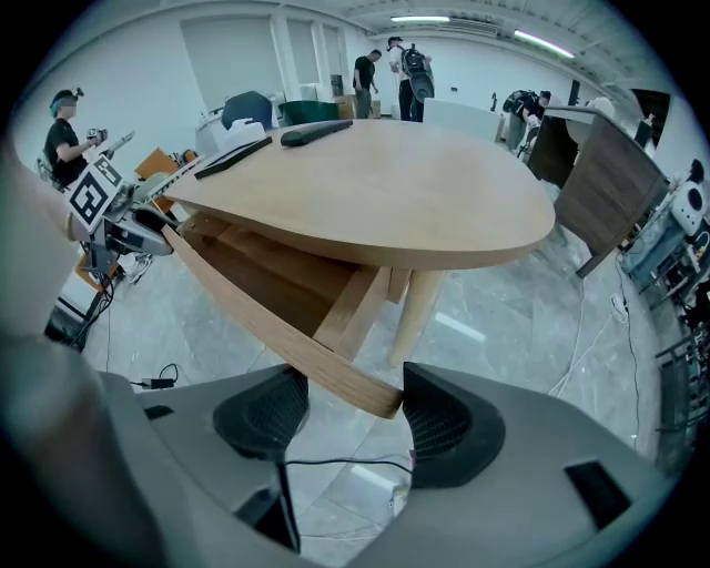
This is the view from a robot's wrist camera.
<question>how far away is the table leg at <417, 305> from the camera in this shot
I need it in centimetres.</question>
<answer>20.7 centimetres</answer>
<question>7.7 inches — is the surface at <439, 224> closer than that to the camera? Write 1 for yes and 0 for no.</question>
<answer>1</answer>
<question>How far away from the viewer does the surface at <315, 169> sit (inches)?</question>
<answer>5.5 inches</answer>
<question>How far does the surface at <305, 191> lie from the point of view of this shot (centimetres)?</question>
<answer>11.5 centimetres</answer>
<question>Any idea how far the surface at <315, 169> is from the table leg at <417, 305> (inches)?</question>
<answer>7.7 inches</answer>
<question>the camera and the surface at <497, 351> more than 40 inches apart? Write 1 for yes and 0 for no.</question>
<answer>0</answer>
